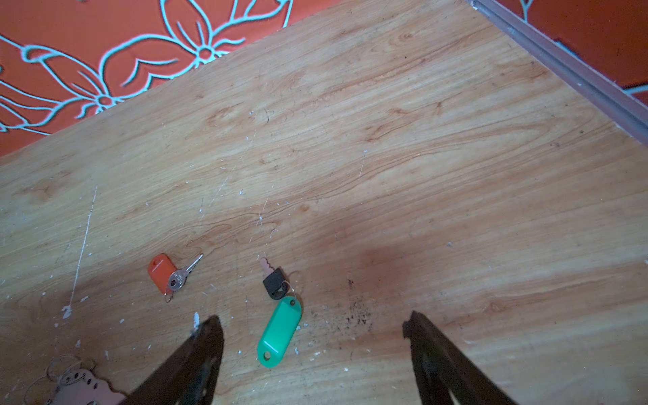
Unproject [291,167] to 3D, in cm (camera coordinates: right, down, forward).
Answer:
(-2.9, -3.2, 25.4)

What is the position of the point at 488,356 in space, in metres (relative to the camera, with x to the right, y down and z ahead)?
(0.107, 0.093, 0.141)

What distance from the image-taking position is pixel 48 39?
1.227 ft

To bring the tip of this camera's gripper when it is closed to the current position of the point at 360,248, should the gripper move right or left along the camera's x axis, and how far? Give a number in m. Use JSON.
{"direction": "right", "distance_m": 0.037}

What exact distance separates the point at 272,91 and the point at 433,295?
0.30m

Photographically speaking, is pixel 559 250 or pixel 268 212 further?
pixel 268 212

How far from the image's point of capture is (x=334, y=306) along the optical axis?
0.582ft

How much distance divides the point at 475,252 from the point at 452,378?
0.13m

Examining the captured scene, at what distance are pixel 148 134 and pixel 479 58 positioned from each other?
1.536 ft

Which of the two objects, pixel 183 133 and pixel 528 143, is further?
pixel 183 133

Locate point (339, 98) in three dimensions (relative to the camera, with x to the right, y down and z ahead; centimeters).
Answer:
(2.7, -11.7, 28.5)

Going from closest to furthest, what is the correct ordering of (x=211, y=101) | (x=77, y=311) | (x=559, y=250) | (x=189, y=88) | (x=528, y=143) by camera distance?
(x=559, y=250) < (x=528, y=143) < (x=77, y=311) < (x=211, y=101) < (x=189, y=88)

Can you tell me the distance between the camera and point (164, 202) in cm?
28.2

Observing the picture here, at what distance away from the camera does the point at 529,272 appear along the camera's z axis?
0.508ft

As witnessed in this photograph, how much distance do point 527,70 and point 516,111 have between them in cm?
5.5

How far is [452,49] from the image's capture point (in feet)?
0.89

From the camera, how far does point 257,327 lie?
0.610ft

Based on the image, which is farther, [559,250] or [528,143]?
[528,143]

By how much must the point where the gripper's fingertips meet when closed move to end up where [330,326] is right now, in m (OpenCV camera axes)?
(0.009, 0.041, 0.077)

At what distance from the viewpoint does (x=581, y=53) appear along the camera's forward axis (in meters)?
0.27

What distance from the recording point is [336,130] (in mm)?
261

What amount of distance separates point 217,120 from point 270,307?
260mm

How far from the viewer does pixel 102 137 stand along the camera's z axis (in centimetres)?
39.8

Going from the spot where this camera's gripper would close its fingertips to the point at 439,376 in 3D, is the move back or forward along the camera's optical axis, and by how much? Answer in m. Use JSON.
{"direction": "back", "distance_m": 0.018}

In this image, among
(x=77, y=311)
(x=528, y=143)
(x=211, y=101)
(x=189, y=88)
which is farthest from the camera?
(x=189, y=88)

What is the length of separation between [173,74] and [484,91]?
526 mm

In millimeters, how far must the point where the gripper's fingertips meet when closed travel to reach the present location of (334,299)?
89
